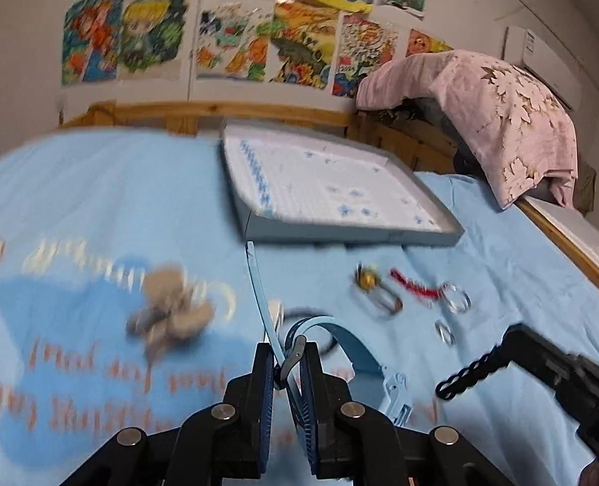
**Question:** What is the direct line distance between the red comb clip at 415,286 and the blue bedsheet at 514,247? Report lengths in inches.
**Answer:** Approximately 10.7 inches.

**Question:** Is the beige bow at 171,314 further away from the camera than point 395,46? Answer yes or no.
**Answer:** No.

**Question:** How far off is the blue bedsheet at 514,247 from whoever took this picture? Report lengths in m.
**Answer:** Approximately 0.439 metres.

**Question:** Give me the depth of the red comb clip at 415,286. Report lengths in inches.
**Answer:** Approximately 13.0 inches.

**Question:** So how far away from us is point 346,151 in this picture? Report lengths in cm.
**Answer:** Approximately 55.7 centimetres.

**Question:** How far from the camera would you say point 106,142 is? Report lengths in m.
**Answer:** Approximately 0.336 metres.

